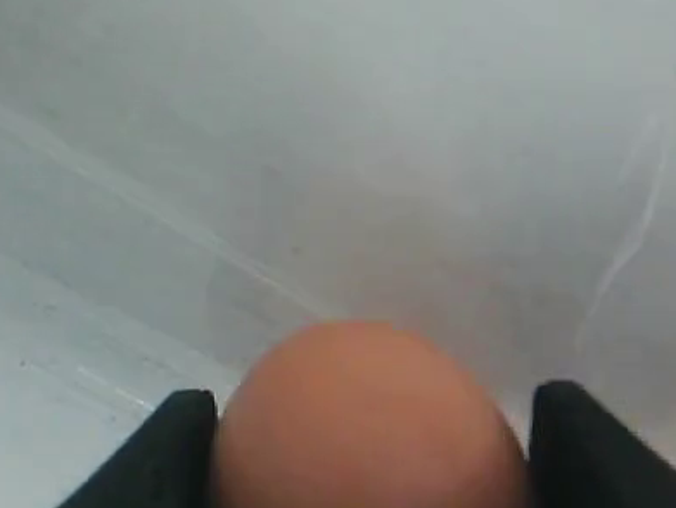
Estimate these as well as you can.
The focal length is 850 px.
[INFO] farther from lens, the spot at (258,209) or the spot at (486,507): The spot at (258,209).
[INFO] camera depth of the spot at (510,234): 0.12 metres.
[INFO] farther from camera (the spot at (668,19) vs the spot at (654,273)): The spot at (654,273).
